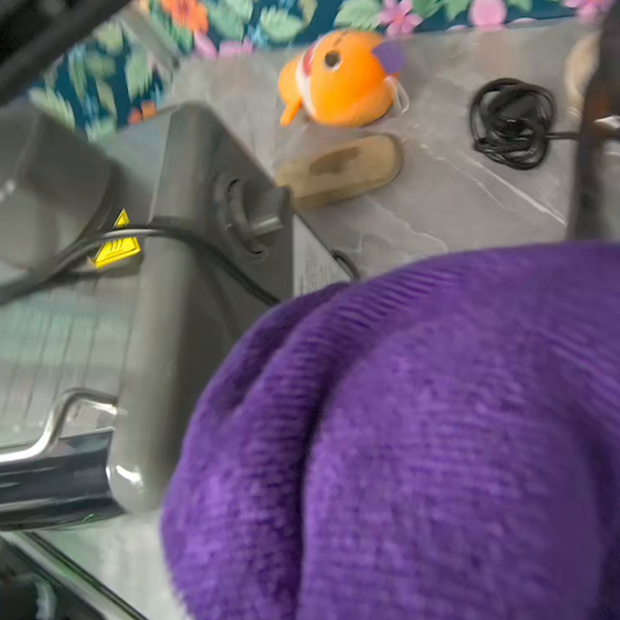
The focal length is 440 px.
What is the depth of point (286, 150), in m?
0.623
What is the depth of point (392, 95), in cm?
53.6
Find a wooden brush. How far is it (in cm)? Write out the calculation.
Position in the image: (338, 169)
Edges: (333, 146), (352, 198)
Span in the image = √((352 − 333)² + (198 − 146)²) = 55 px
Physical span ≈ 6.7 cm
Distance from the camera = focal length × physical span ÷ span in the image = 440 × 6.7 ÷ 55 = 53.6 cm
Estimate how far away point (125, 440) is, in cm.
17.6
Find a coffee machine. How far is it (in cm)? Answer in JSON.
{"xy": [190, 230], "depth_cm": 22.2}
